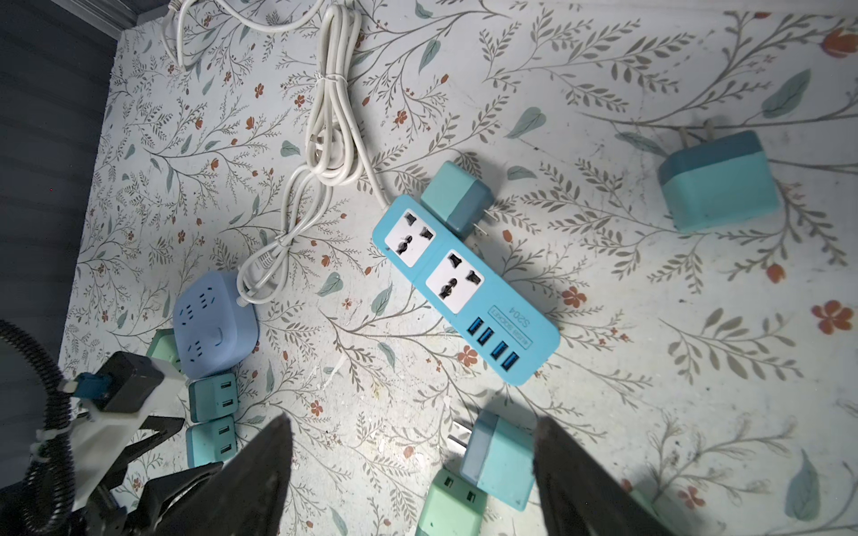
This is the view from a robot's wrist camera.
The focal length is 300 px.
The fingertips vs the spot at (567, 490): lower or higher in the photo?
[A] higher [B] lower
[A] higher
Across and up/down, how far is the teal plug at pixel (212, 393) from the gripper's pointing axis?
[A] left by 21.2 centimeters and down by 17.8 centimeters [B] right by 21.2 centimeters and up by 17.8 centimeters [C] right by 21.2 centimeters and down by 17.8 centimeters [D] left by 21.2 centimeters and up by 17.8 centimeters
[A] left by 21.2 centimeters and down by 17.8 centimeters
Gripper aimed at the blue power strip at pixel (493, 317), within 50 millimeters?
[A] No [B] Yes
[A] No
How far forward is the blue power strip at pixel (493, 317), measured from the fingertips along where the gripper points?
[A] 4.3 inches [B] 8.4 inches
[A] 4.3 inches
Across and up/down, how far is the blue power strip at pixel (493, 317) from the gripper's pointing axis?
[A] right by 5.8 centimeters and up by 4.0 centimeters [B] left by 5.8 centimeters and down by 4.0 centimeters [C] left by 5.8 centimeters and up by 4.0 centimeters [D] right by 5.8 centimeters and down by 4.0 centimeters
[D] right by 5.8 centimeters and down by 4.0 centimeters
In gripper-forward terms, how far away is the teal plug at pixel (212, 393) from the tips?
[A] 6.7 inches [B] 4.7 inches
[A] 6.7 inches
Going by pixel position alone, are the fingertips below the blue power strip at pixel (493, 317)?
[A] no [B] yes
[B] yes
